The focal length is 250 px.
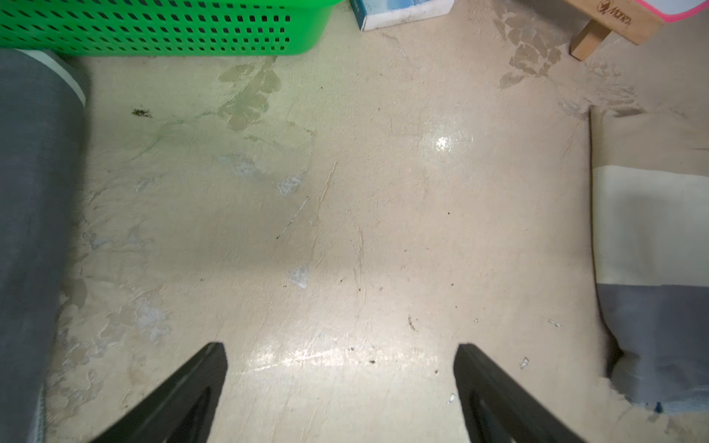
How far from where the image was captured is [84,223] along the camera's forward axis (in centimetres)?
17.5

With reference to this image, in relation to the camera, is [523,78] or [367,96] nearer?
[367,96]

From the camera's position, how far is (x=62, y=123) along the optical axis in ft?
0.528

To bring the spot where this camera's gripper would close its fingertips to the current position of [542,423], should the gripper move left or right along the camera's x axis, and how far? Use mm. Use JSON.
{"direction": "right", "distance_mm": 50}

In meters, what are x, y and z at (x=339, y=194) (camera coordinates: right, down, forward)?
(-0.005, -0.017, 0.210)

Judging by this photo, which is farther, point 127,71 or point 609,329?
point 609,329

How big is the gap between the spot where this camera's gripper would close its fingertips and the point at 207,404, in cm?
4.8

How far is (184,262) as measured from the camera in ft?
0.604

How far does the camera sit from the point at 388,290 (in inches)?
8.31

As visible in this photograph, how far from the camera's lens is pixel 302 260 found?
0.200m

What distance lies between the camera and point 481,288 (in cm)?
22.7

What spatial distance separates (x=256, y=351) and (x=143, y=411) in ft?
0.445

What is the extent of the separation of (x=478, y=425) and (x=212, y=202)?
0.197m

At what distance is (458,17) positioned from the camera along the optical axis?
0.246m

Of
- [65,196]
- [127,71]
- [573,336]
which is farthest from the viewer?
[573,336]

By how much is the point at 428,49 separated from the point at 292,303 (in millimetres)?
250

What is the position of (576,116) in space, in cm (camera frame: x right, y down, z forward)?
(24.7, -9.9, 26.4)

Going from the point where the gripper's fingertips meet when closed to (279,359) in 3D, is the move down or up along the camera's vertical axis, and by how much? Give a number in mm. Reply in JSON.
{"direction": "down", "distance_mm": 53}

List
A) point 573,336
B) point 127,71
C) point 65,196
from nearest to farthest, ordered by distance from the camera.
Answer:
point 65,196 → point 127,71 → point 573,336

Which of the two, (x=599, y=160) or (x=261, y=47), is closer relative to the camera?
(x=261, y=47)

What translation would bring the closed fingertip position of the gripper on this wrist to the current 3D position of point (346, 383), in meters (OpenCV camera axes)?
(0.001, 0.075, 0.103)

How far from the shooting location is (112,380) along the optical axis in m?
0.169

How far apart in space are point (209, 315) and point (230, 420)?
73mm

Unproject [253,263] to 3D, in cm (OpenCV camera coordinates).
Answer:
(-7.2, 3.4, 19.3)

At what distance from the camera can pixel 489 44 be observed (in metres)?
0.251

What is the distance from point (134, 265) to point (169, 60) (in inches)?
5.86

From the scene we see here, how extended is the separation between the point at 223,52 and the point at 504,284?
12.05 inches
